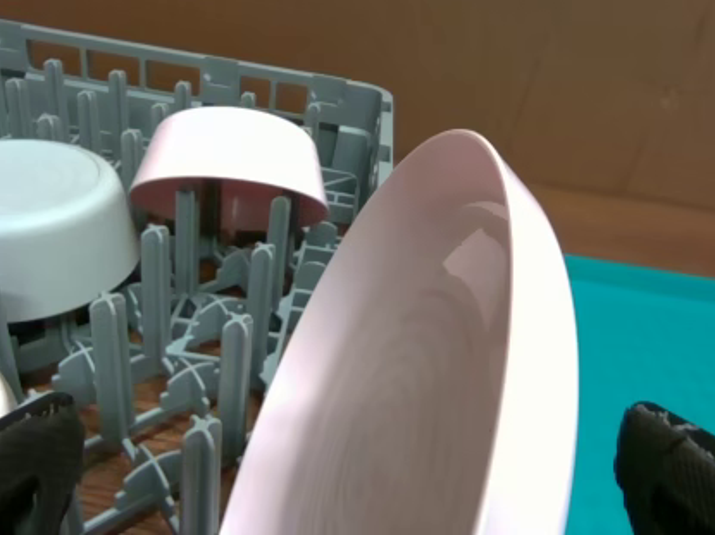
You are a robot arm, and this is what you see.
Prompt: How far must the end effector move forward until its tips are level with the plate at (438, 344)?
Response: 0.059m

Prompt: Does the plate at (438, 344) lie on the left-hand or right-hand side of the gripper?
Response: right

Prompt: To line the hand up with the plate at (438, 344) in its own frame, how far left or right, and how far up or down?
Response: right 0.025m / down 0.029m

